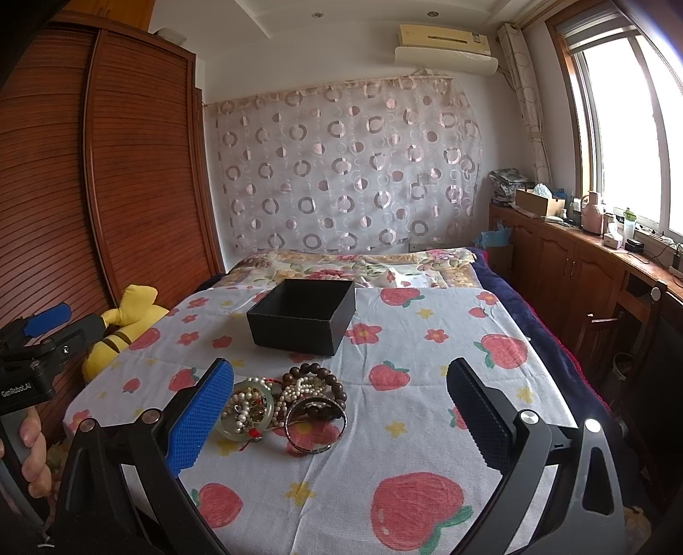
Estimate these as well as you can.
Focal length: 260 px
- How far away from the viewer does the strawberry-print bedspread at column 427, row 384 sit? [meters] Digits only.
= 0.278
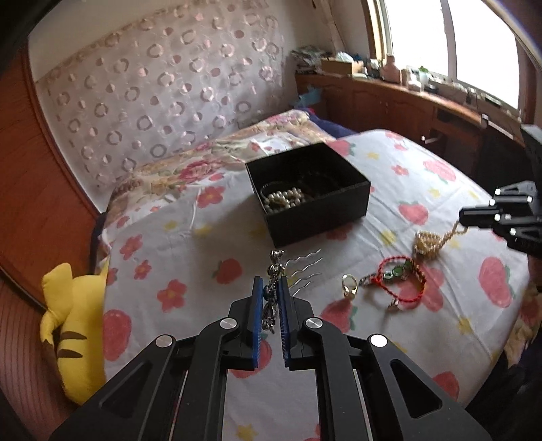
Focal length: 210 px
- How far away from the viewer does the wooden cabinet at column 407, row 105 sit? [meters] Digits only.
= 0.962
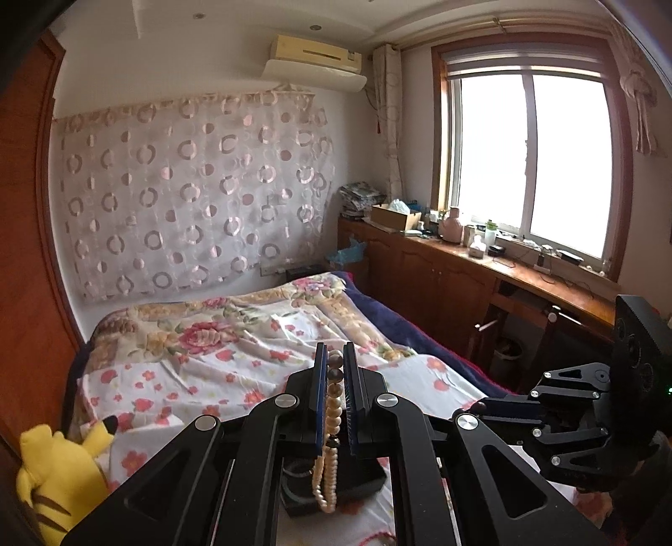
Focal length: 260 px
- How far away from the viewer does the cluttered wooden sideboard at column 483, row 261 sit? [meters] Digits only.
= 1.291
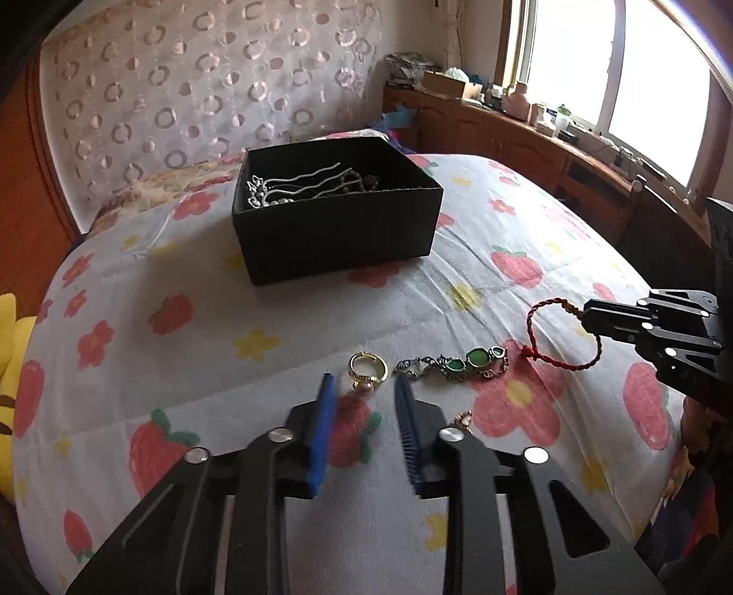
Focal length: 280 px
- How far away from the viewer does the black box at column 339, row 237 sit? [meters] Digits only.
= 0.165
